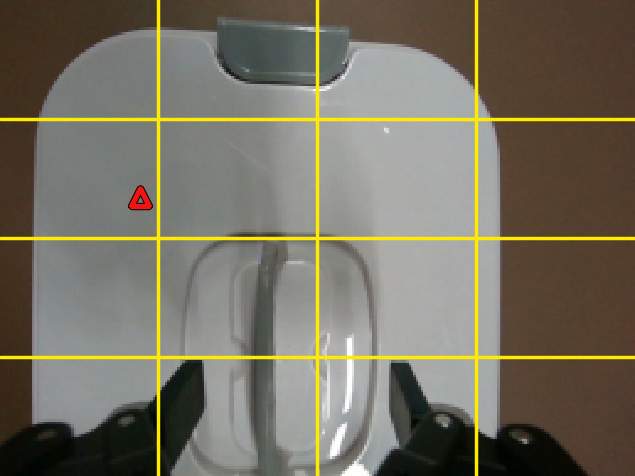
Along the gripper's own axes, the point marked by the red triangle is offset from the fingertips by 7.5 cm left, 8.1 cm up and 2.4 cm forward.
